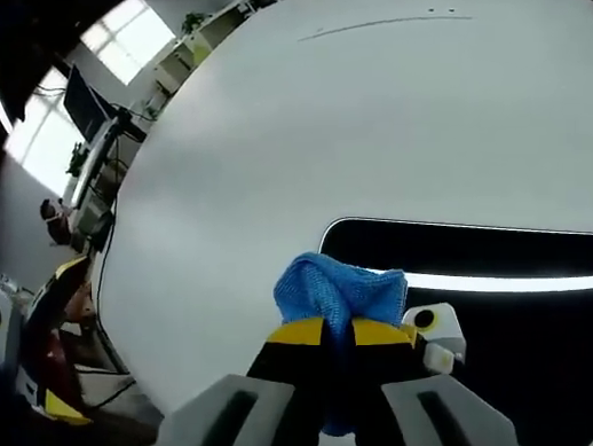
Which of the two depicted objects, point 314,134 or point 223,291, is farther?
point 314,134

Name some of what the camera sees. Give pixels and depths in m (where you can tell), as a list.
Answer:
- dark rectangular mirror (495, 298)
- bunched blue cleaning cloth (338, 290): 0.105 m
- white table (403, 93): 0.185 m

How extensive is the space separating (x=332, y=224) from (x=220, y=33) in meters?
4.09

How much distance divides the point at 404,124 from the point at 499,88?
0.360 feet

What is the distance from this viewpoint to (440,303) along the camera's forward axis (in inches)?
4.26

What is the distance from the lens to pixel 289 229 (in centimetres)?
18.4

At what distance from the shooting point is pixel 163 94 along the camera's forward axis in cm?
367.8

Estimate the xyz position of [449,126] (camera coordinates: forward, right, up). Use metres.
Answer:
(0.149, 0.118, 0.075)

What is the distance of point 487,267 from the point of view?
10.1cm

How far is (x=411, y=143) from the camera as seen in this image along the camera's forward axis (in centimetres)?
16.1

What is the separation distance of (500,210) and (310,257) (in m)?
0.12

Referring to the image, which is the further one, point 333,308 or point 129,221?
point 129,221

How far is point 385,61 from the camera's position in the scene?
0.22 meters

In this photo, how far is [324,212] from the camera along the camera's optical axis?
17.5cm

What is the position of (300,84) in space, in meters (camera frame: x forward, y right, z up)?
(0.268, 0.001, 0.173)

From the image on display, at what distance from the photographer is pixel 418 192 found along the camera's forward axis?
0.14m

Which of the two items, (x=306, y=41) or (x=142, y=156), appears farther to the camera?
(x=142, y=156)

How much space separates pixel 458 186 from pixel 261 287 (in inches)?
6.17
